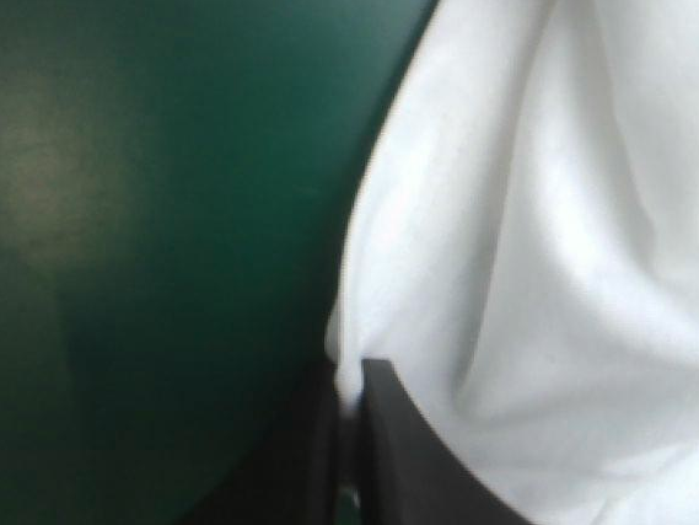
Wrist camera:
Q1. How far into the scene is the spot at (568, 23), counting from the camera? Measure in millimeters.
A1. Looks like 101 millimeters.

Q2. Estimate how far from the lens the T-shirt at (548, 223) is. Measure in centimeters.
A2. Its depth is about 11.1 centimeters.

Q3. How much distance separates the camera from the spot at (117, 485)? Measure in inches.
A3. Estimated at 4.9 inches.

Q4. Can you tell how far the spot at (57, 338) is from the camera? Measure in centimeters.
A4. 11.2 centimeters or so.

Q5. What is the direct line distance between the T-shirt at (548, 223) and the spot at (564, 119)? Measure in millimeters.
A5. Estimated: 19 millimeters.

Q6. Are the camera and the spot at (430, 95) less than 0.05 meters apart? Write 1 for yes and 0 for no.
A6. 0

